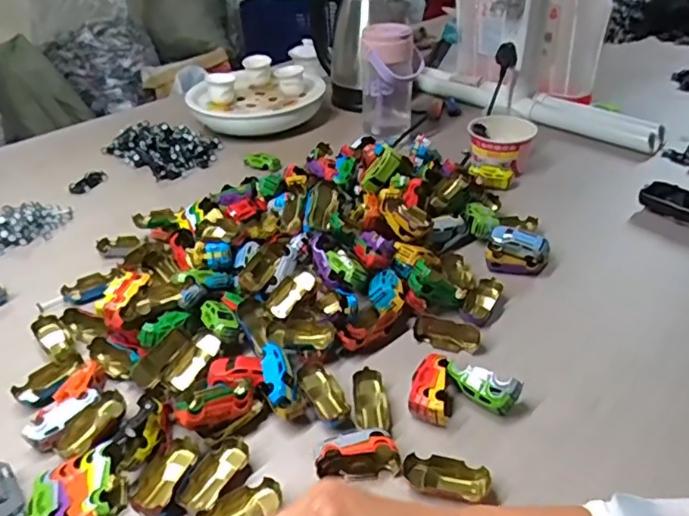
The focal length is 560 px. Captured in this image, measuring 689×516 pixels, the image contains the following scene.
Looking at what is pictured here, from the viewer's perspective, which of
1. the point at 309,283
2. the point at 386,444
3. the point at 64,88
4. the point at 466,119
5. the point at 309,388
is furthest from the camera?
the point at 64,88

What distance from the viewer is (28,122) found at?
187.4 cm

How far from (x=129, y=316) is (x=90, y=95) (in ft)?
6.568

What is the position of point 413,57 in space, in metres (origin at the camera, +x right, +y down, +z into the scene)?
(0.110, -0.321, 0.904)

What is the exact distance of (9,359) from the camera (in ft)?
1.862

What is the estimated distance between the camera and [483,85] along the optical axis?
1051 millimetres

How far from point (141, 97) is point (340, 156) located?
1.814m

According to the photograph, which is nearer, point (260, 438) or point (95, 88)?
point (260, 438)

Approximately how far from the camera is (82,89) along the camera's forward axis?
2229mm

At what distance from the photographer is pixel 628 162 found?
807 mm

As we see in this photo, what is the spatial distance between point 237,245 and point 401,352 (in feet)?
0.736

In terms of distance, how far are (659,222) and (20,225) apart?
81.7cm

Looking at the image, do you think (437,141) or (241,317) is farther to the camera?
(437,141)

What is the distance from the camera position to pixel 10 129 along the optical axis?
192.6cm

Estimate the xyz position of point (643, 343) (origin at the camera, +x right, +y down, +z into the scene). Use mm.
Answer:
(340, 98, 641)

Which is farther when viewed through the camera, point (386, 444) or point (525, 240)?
point (525, 240)

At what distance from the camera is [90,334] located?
1.968 feet

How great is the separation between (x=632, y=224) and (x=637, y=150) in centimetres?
18.1

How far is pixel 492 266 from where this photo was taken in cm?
65.3

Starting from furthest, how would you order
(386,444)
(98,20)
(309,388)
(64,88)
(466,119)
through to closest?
(98,20), (64,88), (466,119), (309,388), (386,444)

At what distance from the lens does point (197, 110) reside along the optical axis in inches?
39.13

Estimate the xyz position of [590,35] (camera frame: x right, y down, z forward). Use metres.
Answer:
(0.418, -0.379, 0.961)

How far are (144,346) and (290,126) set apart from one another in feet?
1.939
